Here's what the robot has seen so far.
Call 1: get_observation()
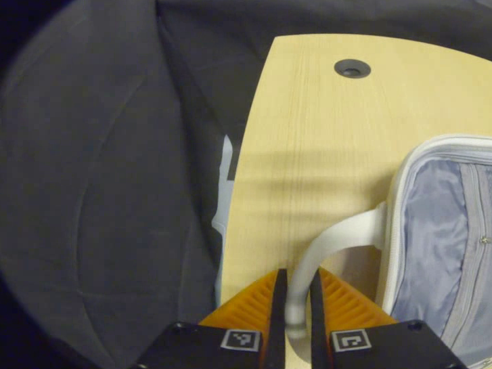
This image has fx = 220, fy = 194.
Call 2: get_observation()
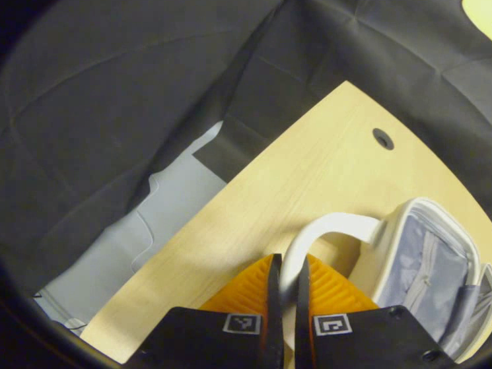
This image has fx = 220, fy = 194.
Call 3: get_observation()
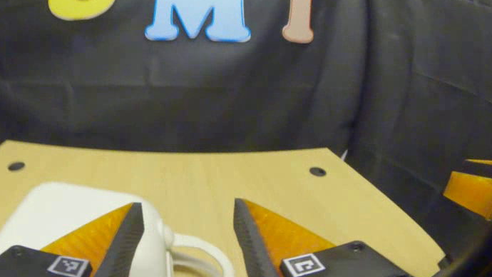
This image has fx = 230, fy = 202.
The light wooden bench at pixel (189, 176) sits 59.8 cm from the camera.
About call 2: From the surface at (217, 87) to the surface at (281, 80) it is 27.0 cm.
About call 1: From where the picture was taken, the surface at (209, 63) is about 70.1 cm away.
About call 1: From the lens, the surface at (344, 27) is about 44.1 cm away.
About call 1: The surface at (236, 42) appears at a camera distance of 60.0 cm.
